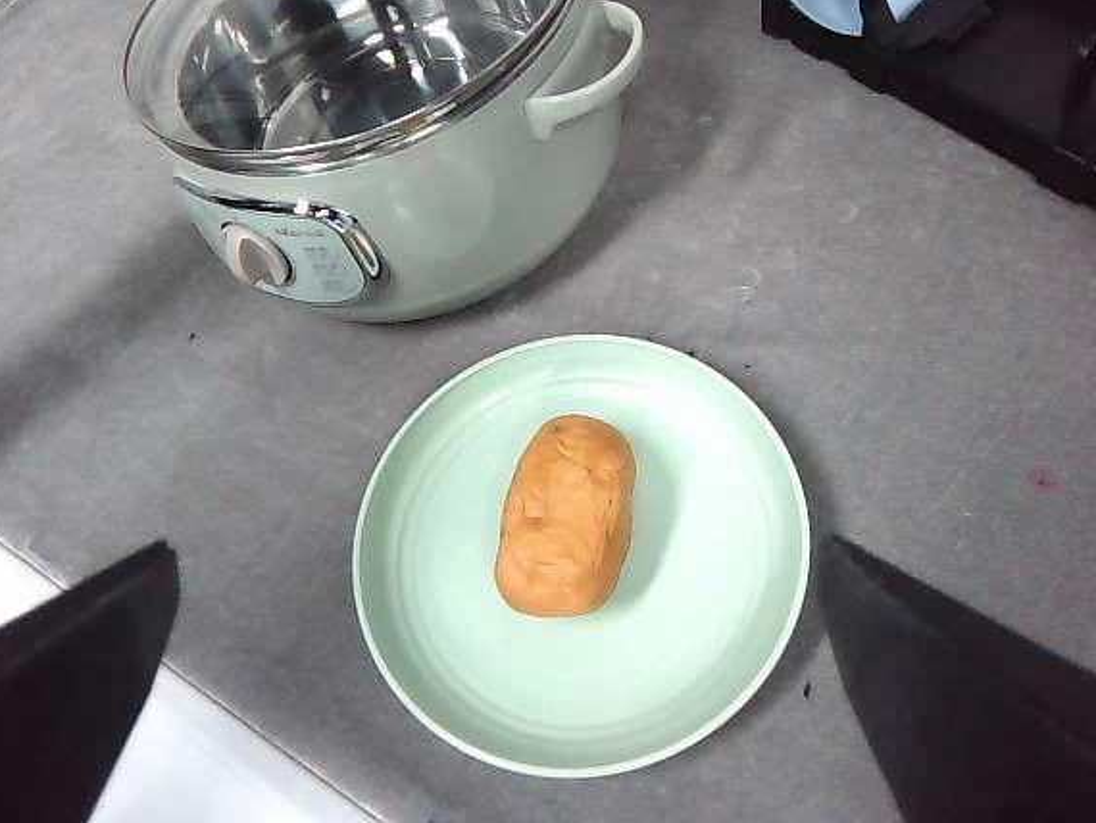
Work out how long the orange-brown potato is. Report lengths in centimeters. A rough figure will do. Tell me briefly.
Looks like 9 centimeters.

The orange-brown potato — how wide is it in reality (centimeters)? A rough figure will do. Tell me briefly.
Something like 5 centimeters.

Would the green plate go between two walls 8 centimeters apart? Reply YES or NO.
NO

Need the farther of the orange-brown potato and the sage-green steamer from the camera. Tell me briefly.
I think the sage-green steamer.

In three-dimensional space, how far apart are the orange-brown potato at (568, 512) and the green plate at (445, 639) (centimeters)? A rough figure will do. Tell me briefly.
roughly 9 centimeters

